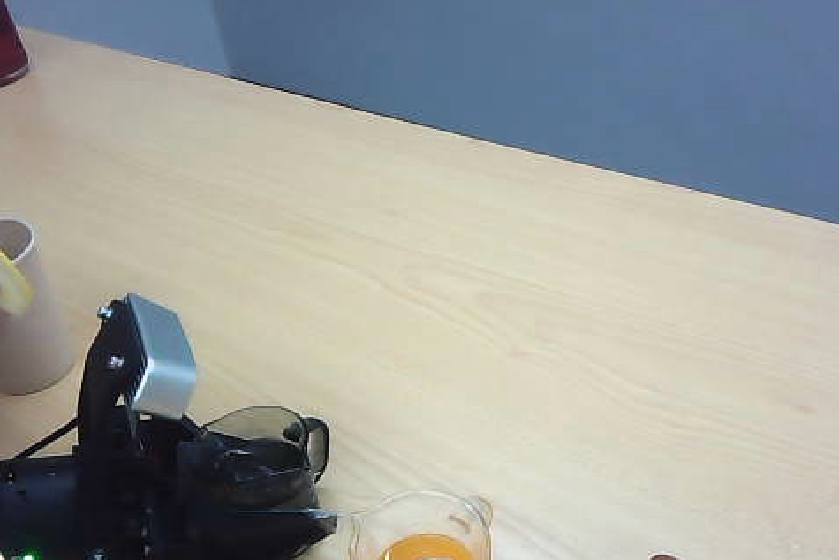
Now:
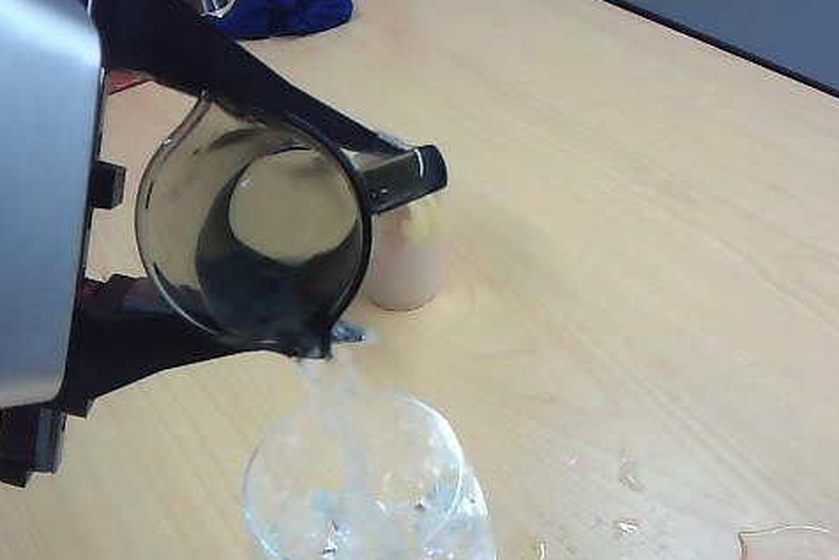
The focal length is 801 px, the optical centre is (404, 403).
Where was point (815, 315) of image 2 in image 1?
[434, 313]
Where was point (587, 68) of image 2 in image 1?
[215, 137]
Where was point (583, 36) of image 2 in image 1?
[210, 110]
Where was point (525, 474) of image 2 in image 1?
hidden
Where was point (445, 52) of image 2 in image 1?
[75, 141]
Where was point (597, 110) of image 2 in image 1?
[227, 172]
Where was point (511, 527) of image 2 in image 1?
out of view
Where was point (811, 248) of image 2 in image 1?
[426, 257]
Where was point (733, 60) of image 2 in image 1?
[347, 112]
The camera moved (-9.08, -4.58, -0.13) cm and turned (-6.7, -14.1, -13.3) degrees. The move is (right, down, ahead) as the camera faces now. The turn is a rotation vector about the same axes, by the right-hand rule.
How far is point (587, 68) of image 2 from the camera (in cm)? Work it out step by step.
Match in image 1: (215, 137)
Lens distortion: small
With the camera's turn undone = (215, 137) rotated by (6.7, 14.1, 13.3) degrees = (489, 20)
Shift in x = 489 − 587 = -98 px
Pixels from centre = 489 − 404 = 85 px
Depth = (focal length × move right − pixels from centre × move ahead) / shift = (801 × (-9.08) − 85 × (-0.13)) / (-98) = (-7273.08 − (-11.05)) / (-98) = -7262.03 / (-98) = 74.1 cm
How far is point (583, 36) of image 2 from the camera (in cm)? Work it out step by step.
Match in image 1: (210, 110)
Lens distortion: small
With the camera's turn undone = (210, 110) rotated by (6.7, 14.1, 13.3) degrees = (490, -10)
Shift in x = 490 − 583 = -93 px
Pixels from centre = 490 − 404 = 86 px
Depth = (focal length × move right − pixels from centre × move ahead) / shift = (801 × (-9.08) − 86 × (-0.13)) / (-93) = (-7273.08 − (-11.18)) / (-93) = -7261.9 / (-93) = 78.1 cm
